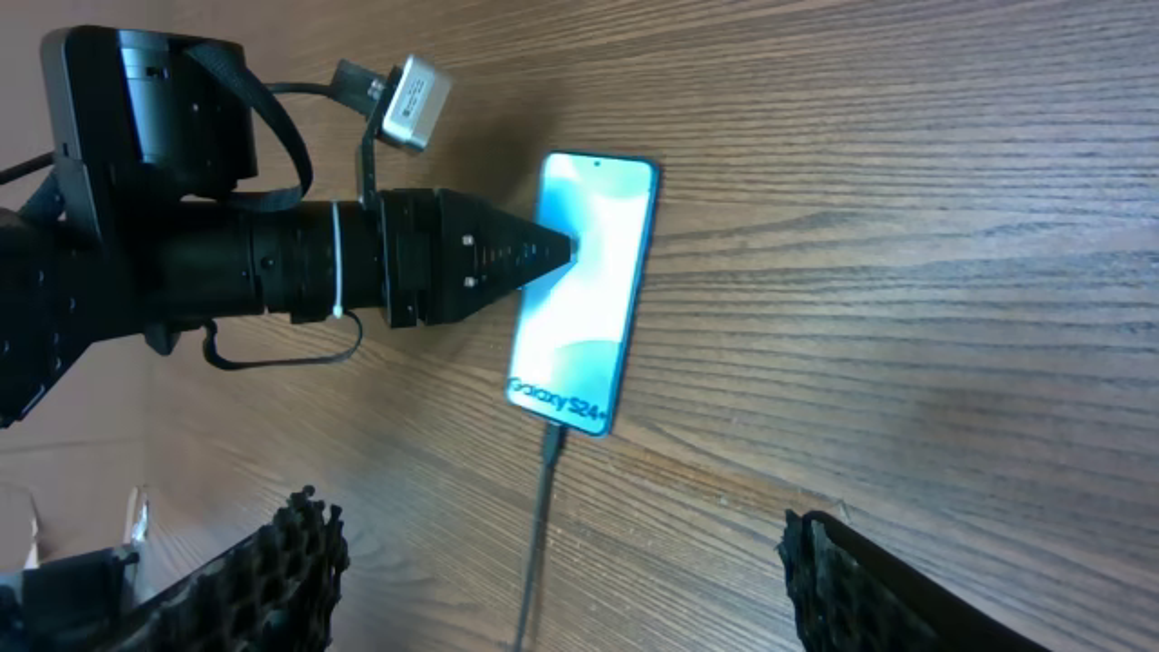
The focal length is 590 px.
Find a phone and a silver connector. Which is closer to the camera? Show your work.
Phone: pixel (598, 189), depth ≈ 33.7 cm
Silver connector: pixel (424, 84), depth ≈ 28.2 cm
Comparison: 28.2 < 33.7
Closer to the camera: silver connector
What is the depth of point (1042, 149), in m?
0.222
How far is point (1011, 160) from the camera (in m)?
0.228
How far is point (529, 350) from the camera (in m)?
0.370
